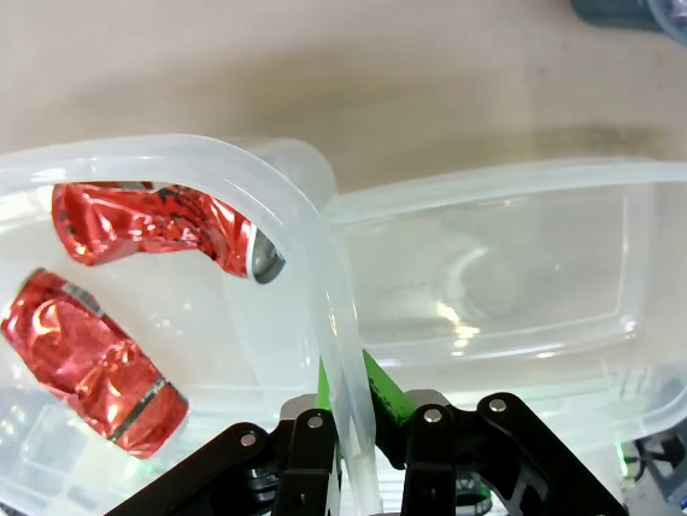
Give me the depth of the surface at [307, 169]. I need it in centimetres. Approximately 30.8 centimetres
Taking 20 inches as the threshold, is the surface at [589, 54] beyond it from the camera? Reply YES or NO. NO
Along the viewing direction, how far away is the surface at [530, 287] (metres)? Approximately 0.333 metres
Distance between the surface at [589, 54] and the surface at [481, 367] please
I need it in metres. Approximately 0.274 metres
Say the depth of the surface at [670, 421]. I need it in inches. Approximately 10.6 inches
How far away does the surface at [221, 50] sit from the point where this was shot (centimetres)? Approximately 28.4 centimetres
